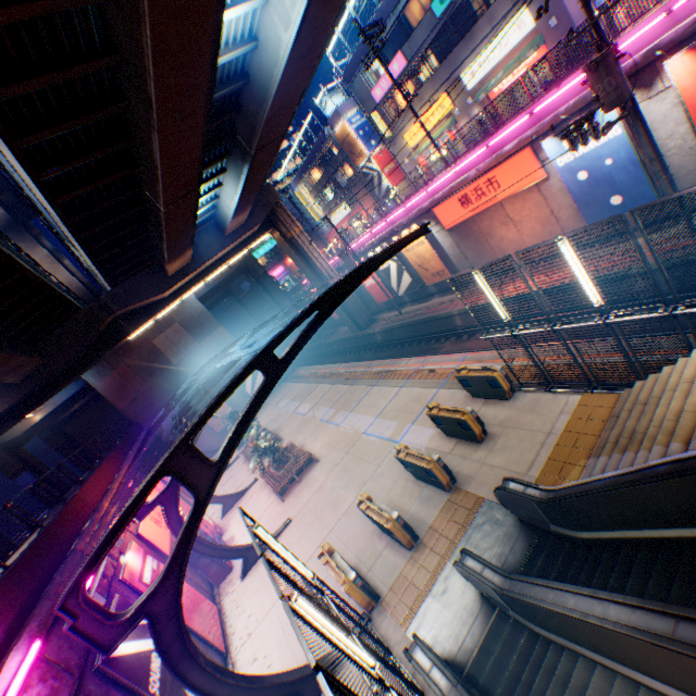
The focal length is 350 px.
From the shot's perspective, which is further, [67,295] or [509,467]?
[67,295]

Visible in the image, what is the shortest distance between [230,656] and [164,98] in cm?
1713

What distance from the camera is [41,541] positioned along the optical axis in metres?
9.12

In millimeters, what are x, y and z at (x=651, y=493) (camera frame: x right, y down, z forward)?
(4183, 1998, 4789)

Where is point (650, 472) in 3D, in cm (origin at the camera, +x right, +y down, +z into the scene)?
(421, 173, 484)

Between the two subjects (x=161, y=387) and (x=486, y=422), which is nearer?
(x=486, y=422)

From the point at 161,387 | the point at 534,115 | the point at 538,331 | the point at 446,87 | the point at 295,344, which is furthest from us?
the point at 161,387

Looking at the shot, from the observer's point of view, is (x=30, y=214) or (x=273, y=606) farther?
(x=30, y=214)

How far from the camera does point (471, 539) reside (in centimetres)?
909

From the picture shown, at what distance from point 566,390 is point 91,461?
5529 cm

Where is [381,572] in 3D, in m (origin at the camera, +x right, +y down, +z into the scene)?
(0.97, 6.57, 10.19)

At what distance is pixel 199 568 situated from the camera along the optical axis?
15070mm

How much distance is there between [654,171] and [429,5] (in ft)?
69.4

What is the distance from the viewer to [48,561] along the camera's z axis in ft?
28.5

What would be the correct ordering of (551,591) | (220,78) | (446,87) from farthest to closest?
(446,87)
(220,78)
(551,591)

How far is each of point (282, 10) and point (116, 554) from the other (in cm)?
1837

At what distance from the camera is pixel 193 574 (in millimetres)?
14688

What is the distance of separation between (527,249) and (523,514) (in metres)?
6.47

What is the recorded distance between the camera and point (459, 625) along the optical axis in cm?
769

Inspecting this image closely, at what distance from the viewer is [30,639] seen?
6.36 m

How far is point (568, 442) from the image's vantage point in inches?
372

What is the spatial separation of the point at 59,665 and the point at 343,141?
45211 millimetres

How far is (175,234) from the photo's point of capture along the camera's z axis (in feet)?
63.2
